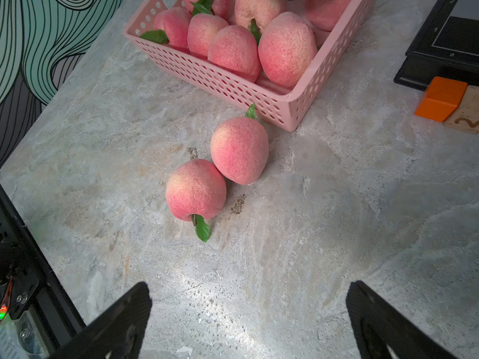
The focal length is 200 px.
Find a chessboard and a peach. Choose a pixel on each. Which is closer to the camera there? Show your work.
Chessboard: at (470, 41), depth ≈ 20.6 cm
Peach: at (238, 145), depth ≈ 22.8 cm
Compare the depths: 20.6 < 22.8
Closer to the camera: chessboard
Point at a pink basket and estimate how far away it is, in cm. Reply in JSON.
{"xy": [282, 105], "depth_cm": 22.2}
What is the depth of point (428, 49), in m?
0.216
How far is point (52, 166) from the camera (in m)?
0.433
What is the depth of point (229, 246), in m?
0.263
